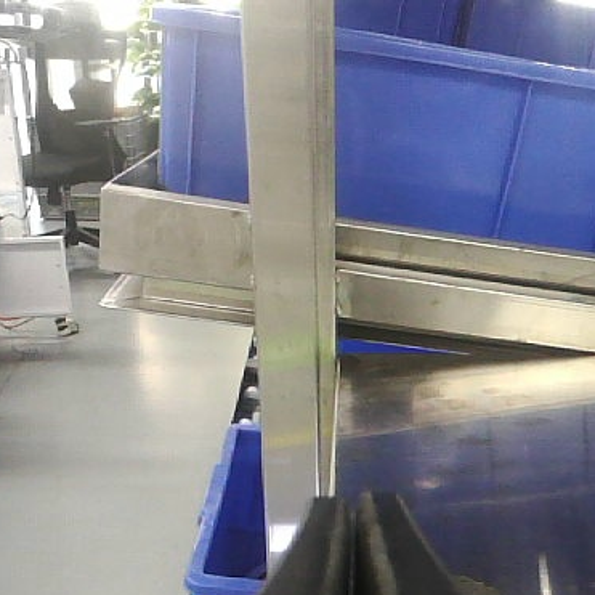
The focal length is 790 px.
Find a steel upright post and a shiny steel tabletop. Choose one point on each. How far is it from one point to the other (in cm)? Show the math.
Steel upright post: at (291, 241), depth ≈ 60.2 cm
Shiny steel tabletop: at (579, 467), depth ≈ 47.9 cm
Offset in the image plane ≈ 23.9 cm
Depth offset = 60.2 − 47.9 = 12.3 cm
Straight-line distance = √(offset in the image plane² + depth offset²) = √(23.9² + 12.3²) = 26.9 cm
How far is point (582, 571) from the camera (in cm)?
38.7
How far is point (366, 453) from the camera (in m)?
0.50
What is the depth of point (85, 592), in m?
1.58
